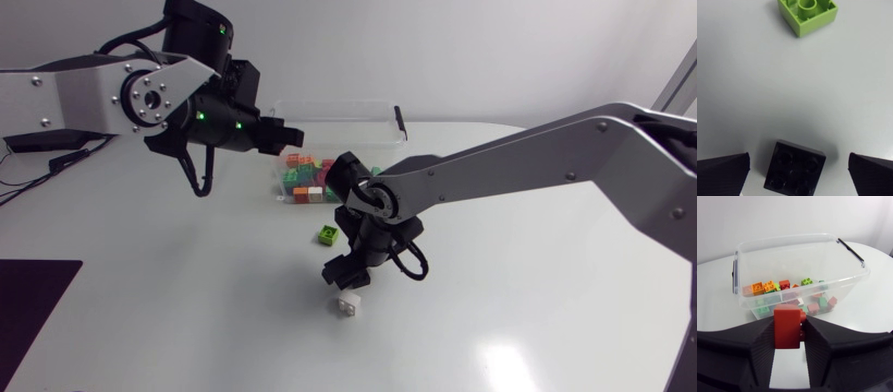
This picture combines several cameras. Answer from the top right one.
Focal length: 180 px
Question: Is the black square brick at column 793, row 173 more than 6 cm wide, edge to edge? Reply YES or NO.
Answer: NO

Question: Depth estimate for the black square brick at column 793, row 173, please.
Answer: 10.6 cm

